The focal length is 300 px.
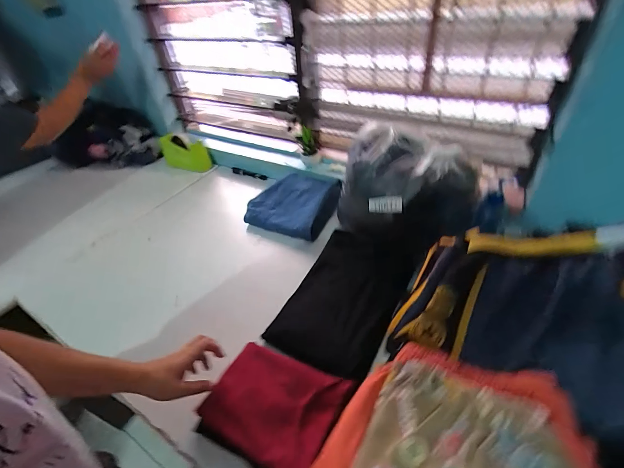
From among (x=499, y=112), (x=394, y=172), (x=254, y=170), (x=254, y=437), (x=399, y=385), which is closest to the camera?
(x=399, y=385)

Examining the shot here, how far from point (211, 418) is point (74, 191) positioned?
1102 mm

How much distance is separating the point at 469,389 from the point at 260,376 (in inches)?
12.46

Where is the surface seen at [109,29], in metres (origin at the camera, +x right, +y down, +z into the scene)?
(-0.648, -0.653, 0.957)

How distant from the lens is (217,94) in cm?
128.8

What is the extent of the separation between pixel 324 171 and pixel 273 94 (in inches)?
17.41

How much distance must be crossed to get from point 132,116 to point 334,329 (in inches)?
42.83

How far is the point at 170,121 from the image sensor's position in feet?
3.706

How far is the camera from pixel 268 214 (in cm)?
82.9

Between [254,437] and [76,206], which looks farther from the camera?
[76,206]

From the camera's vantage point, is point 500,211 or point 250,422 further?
point 500,211

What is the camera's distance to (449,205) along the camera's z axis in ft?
1.951

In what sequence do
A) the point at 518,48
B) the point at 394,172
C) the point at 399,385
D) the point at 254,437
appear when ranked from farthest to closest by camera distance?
1. the point at 518,48
2. the point at 394,172
3. the point at 254,437
4. the point at 399,385

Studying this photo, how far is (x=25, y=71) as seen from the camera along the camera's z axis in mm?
1177

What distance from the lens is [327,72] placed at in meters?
0.803

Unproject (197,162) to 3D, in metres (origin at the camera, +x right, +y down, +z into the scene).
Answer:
(-0.404, -0.254, 1.056)

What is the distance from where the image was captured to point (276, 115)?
3.579ft

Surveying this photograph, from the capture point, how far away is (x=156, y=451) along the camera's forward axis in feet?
3.403

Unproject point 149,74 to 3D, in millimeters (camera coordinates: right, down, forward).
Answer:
(-547, -539, 1008)

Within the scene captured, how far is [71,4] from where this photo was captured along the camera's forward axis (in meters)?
0.958

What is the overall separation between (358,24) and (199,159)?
2.140ft

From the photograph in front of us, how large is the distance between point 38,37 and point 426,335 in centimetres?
158.0

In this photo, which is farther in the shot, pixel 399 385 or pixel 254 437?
pixel 254 437
